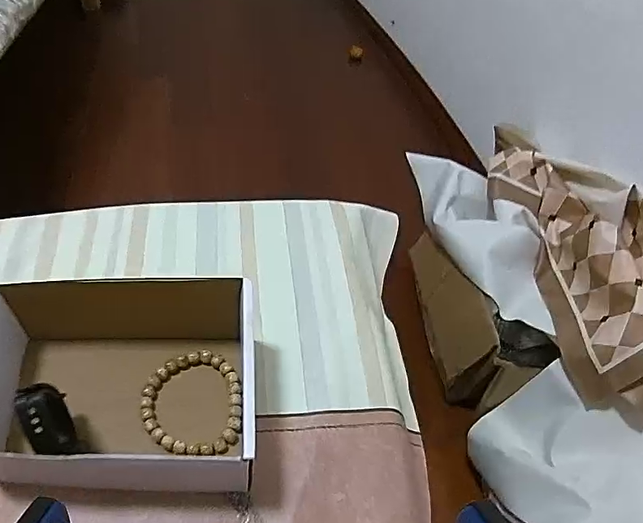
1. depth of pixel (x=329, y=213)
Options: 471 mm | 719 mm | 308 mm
471 mm
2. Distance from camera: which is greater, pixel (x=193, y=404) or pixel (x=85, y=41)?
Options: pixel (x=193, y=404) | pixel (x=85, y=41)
pixel (x=85, y=41)
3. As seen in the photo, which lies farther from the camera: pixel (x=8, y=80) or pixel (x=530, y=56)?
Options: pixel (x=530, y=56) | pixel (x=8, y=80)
pixel (x=8, y=80)
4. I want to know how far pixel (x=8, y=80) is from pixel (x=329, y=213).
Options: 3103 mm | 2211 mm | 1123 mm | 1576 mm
1576 mm
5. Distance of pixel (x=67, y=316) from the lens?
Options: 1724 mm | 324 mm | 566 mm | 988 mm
324 mm
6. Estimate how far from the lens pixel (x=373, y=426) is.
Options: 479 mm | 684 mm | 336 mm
336 mm
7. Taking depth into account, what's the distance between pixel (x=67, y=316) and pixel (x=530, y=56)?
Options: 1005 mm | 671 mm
1005 mm
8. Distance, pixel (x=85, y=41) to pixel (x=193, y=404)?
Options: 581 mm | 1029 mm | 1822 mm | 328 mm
1822 mm
